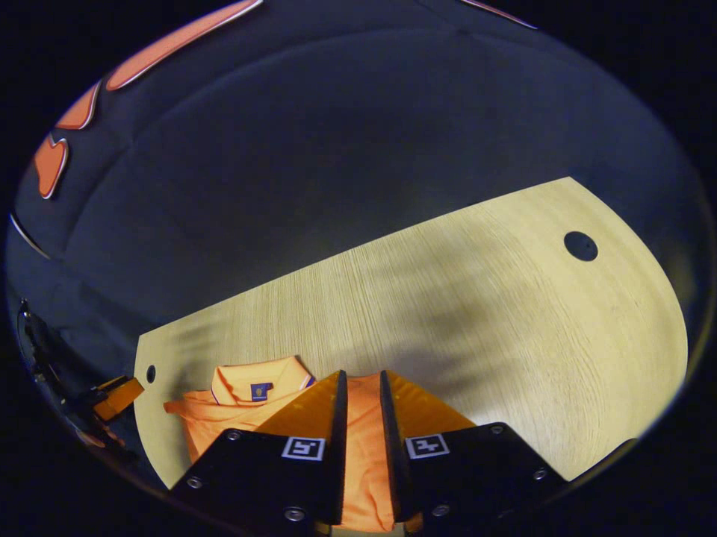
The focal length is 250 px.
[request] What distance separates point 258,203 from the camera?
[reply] around 0.243 m
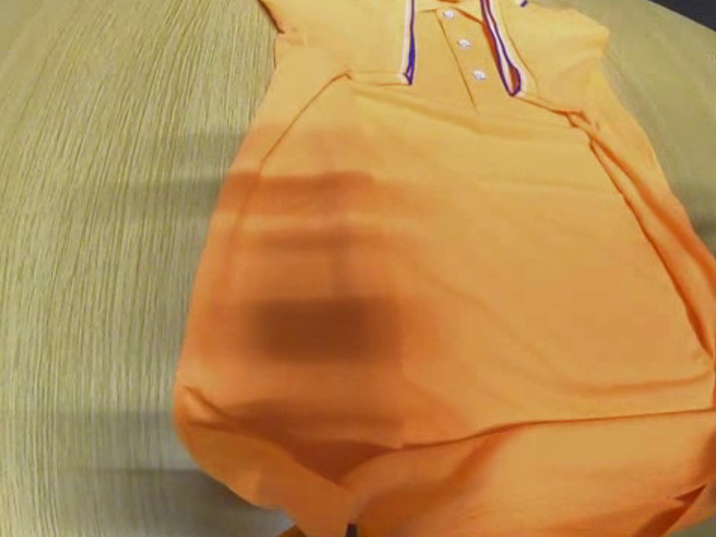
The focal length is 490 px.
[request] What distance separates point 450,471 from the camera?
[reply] around 0.194 m
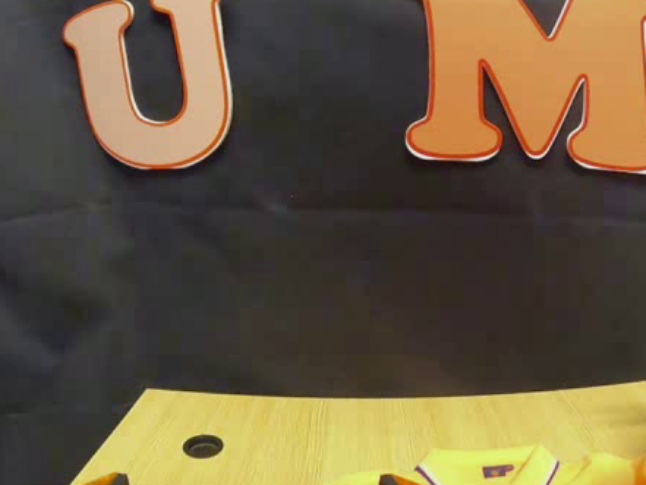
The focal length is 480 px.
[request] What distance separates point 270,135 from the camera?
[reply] around 0.594 m
